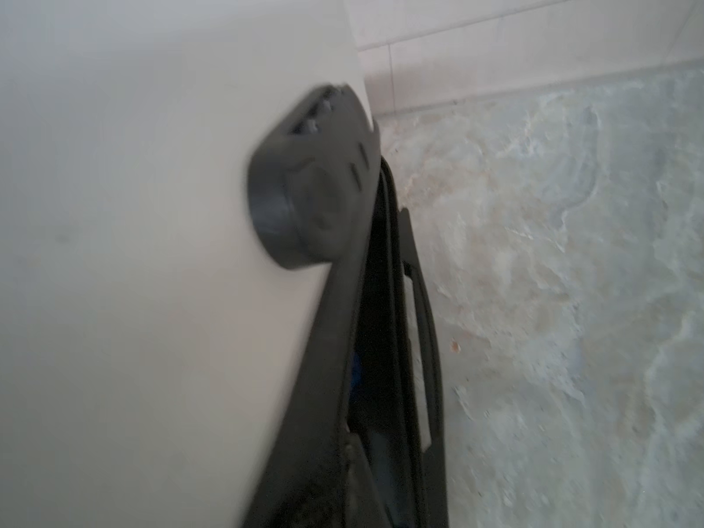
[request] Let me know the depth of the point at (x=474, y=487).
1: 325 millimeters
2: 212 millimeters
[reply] 2
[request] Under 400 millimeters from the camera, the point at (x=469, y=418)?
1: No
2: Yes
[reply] 2
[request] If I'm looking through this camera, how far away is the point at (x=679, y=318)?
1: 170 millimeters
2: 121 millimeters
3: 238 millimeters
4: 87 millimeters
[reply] 3
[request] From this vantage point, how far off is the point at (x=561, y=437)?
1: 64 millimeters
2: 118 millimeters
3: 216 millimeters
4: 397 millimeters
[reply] 3
